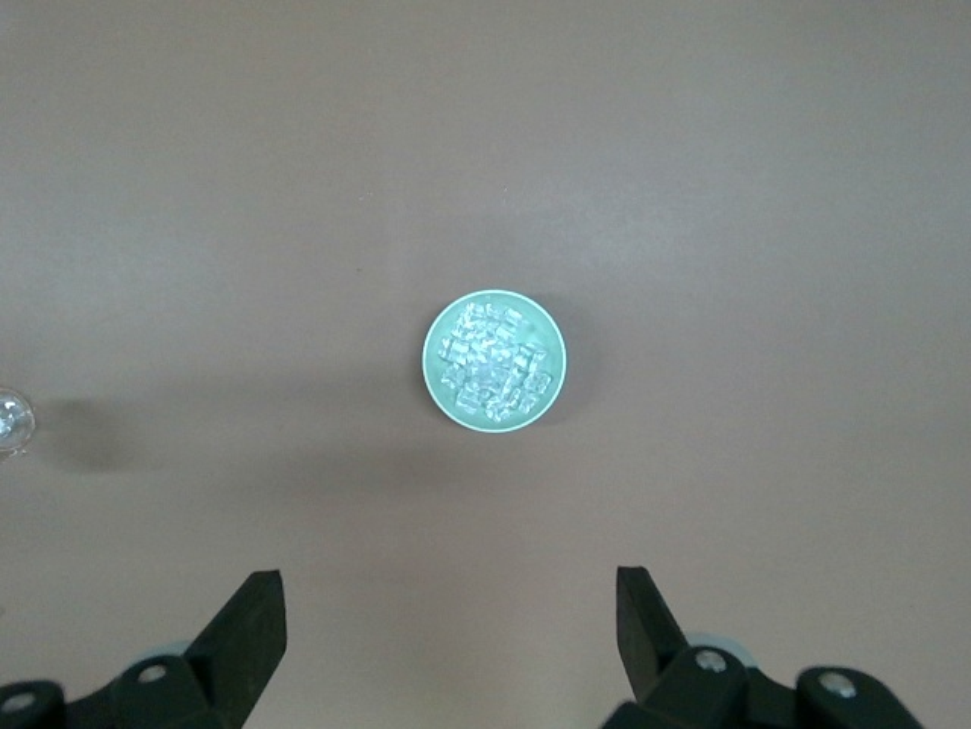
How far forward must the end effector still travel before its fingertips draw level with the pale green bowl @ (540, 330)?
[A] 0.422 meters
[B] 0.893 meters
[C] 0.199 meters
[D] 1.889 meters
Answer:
A
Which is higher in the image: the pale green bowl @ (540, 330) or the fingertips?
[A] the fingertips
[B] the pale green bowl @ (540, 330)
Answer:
B
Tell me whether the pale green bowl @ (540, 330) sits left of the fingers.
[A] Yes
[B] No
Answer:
B
